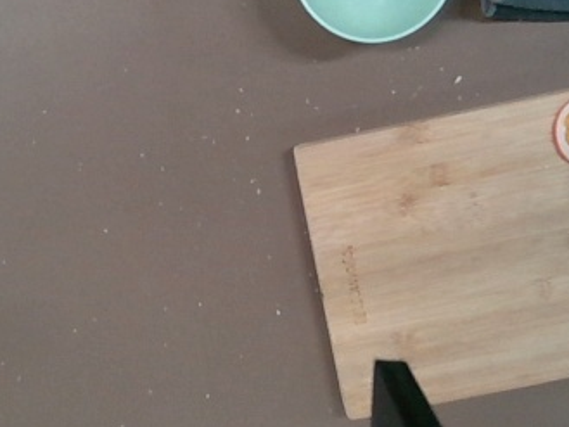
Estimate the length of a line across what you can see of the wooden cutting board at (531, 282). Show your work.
True size ≈ 23.6 cm
Edges: (496, 106), (551, 379)
Apparent size = √((551 − 496)² + (379 − 106)²) = 278 px
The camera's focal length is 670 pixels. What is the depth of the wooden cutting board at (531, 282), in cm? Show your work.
Distance = focal length × true size / apparent size = 670 × 23.6 / 278 = 56.9 cm
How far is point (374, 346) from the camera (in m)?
0.553
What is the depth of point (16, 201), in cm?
55.8
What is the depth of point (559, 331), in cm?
55.0
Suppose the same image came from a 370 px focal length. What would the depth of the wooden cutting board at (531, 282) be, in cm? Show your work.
Distance = focal length × true size / apparent size = 370 × 23.6 / 278 = 31.4 cm
